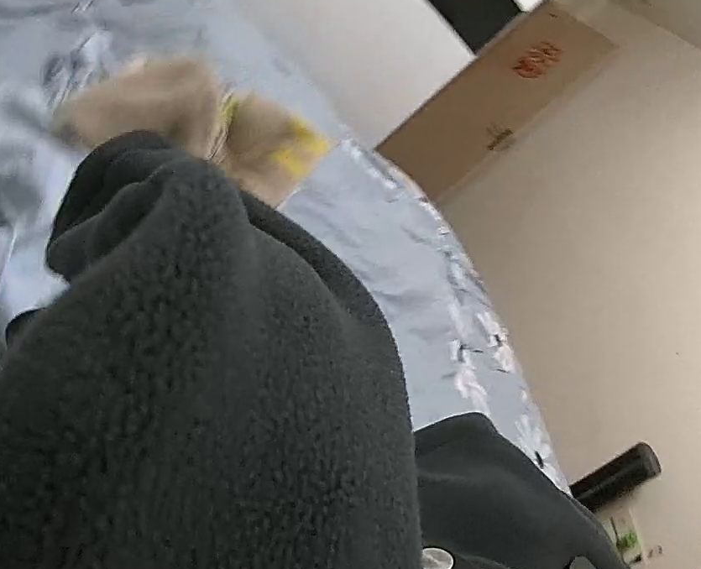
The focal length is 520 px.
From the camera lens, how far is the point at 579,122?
2895 millimetres

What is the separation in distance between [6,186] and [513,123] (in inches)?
130.13

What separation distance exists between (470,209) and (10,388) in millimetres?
3304

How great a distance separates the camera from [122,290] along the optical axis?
0.057 m

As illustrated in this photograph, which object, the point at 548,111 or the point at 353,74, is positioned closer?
the point at 353,74

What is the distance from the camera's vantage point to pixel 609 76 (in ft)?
9.332

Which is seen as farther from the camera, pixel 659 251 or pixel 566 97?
pixel 566 97

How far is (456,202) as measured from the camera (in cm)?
332.5

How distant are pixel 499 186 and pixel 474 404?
8.363 ft

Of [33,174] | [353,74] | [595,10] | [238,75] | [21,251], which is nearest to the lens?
[21,251]

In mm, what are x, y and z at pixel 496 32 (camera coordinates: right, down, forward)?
(612, -969, 1790)

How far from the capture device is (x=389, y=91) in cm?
188.2

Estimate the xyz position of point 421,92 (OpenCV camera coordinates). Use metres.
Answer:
(0.300, -0.742, 1.913)

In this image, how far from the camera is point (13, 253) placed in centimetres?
27.3

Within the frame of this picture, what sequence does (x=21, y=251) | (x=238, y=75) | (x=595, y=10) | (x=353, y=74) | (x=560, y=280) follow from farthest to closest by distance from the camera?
1. (x=595, y=10)
2. (x=560, y=280)
3. (x=353, y=74)
4. (x=238, y=75)
5. (x=21, y=251)

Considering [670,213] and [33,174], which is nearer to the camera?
[33,174]

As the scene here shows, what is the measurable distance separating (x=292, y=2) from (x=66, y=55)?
127.6cm

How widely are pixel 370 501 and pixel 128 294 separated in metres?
0.042

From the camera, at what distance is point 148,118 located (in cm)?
37.1

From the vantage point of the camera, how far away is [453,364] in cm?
84.1

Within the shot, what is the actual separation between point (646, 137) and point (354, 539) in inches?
121.82

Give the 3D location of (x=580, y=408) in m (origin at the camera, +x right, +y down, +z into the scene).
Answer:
(1.044, 0.514, 2.085)

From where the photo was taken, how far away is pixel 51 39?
52.8cm
